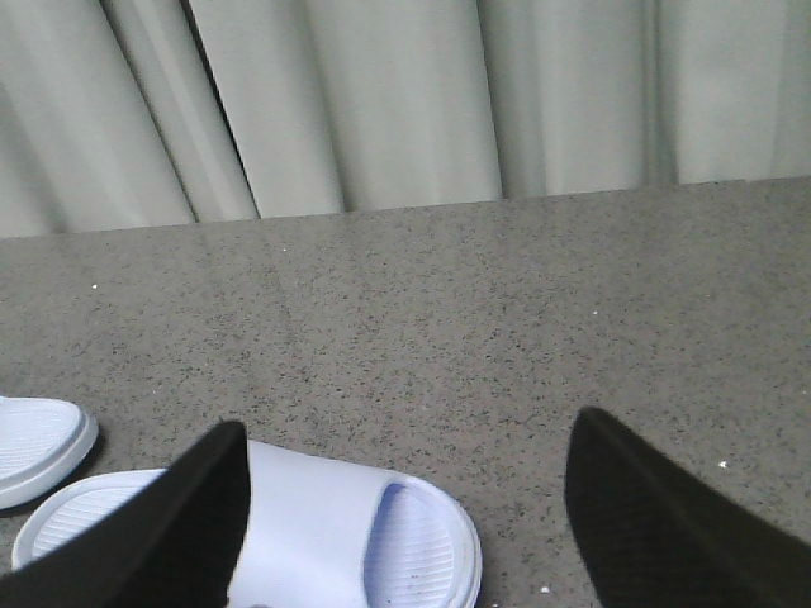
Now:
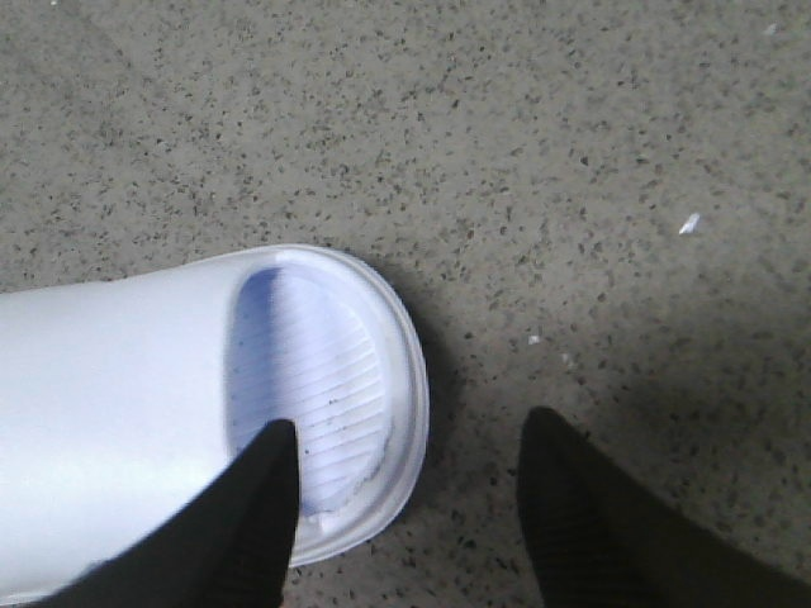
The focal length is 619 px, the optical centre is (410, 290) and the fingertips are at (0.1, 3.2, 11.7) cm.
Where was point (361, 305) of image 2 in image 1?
[451, 522]
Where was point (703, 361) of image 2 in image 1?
out of view
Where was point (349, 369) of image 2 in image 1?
[431, 559]
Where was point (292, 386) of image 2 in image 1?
[389, 561]
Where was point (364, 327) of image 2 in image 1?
[449, 536]
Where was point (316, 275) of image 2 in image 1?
[426, 498]
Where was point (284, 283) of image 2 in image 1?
[403, 497]
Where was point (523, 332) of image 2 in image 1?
[540, 583]
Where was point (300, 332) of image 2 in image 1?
[404, 530]
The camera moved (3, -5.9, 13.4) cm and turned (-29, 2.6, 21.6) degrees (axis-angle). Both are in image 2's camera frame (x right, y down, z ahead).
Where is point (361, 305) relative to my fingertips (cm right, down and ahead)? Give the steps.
Same point in image 1: (451, 522)
Lens distortion: small
With the camera's turn undone = (451, 522) rotated by (29, -2.6, -21.6) degrees = (442, 180)
Parallax in y = 180 - 305 = -125 px
Pixels from centre = 180 - 290 = -110 px
Depth = (focal length * move down - pixels from centre * move ahead) / parallax = (619 * (-5.9) - (-110) * 13.4) / (-125) = (-3652.1 - (-1474)) / (-125) = -2178.1 / (-125) = 17.4 cm
Right of the camera = (x - centre x) * depth / focal length = (361 - 410) * 17.4 / 619 = -1.4 cm
Down from the camera = (y - centre y) * depth / focal length = (305 - 290) * 17.4 / 619 = 0.4 cm
From the fingertips = (right, down, depth) - fingertips = (-1.4, 0.4, 17.4) - (0.1, 3.2, 11.7) = (-1.5, -2.8, 5.7) cm
Is that point where the fingertips would close? no
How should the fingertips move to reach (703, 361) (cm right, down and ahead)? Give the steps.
Same point in image 1: out of view, so can't triangulate
Depth ≈ 16.2 cm
Right of the camera = (x - centre x) * depth / focal length = (703 - 410) * 16.2 / 619 = 7.7 cm
Down from the camera = (y - centre y) * depth / focal length = (361 - 290) * 16.2 / 619 = 1.9 cm
From the fingertips = (right, down, depth) - fingertips = (7.7, 1.9, 16.2) - (0.1, 3.2, 11.7) = (7.6, -1.3, 4.5) cm
Is that point where the fingertips would close? no
